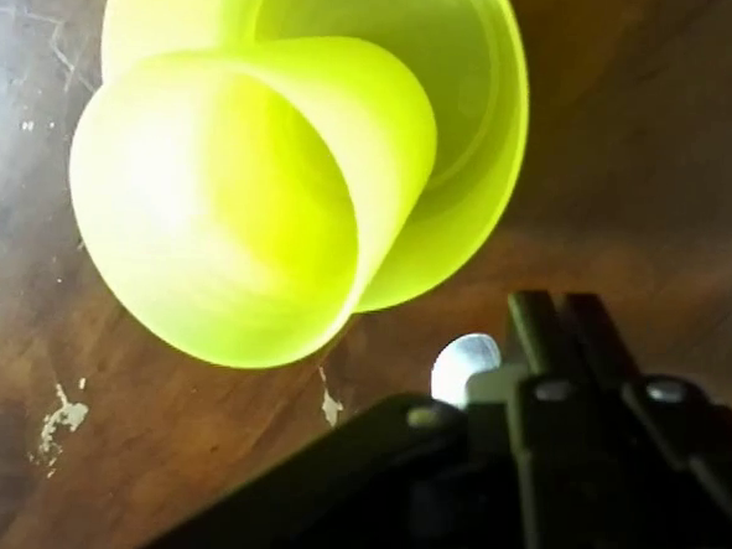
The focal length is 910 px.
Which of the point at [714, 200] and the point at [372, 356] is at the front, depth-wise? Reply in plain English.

Looks like the point at [714, 200].

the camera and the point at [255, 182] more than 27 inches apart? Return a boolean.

false

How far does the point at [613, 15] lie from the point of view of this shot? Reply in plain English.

I'd estimate 9.6 inches.

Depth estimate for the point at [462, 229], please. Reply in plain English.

The camera is 9.6 inches from the point at [462, 229].

